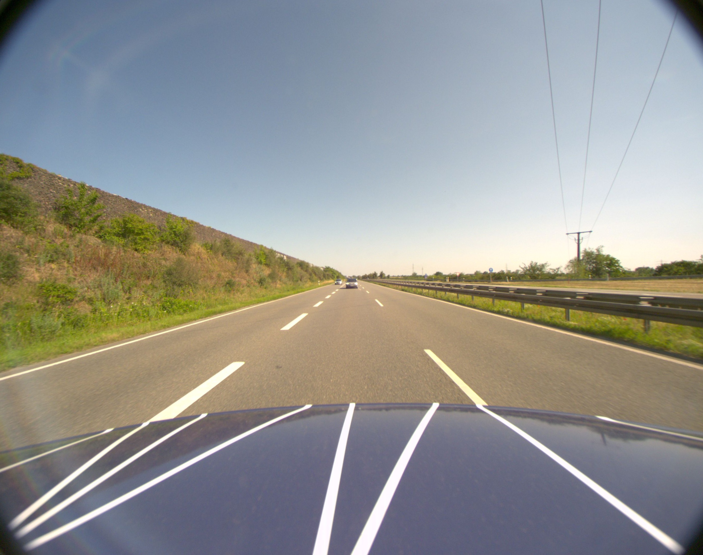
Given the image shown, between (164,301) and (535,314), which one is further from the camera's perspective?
(164,301)

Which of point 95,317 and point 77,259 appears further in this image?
point 77,259

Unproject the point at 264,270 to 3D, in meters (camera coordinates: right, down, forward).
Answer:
(-11.43, -1.26, 31.99)

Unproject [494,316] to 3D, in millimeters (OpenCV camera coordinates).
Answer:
(5413, 1398, 9447)

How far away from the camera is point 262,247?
35.9 meters

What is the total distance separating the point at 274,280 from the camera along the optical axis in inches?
1272

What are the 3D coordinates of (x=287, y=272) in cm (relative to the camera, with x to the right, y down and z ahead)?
(-1151, -139, 4312)

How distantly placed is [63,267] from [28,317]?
11.2 feet

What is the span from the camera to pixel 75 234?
1172 cm

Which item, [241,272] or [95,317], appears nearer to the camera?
[95,317]

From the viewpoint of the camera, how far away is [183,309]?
1337 cm

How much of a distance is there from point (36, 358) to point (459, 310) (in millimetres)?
13549

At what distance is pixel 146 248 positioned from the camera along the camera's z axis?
15227mm

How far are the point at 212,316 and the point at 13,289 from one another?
5985 millimetres

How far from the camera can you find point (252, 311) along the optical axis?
13.6 m

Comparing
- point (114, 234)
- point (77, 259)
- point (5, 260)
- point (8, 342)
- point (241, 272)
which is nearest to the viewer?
point (8, 342)

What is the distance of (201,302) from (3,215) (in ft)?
26.7

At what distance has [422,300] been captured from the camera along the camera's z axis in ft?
54.3

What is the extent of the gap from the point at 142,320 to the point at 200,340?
19.4ft

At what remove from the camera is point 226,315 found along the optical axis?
12493 mm

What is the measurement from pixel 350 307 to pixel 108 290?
10885 millimetres

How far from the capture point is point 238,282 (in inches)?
926

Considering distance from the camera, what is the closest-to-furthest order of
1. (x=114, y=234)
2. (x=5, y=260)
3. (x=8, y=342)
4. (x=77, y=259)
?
(x=8, y=342) < (x=5, y=260) < (x=77, y=259) < (x=114, y=234)
